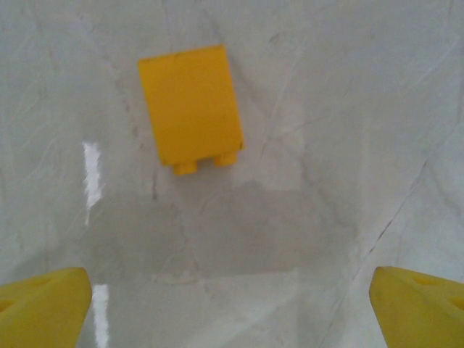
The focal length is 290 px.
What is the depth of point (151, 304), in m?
0.122
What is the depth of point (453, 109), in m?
0.129
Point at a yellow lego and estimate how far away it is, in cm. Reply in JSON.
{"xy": [187, 85], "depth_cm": 10.1}
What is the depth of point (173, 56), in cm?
9.9
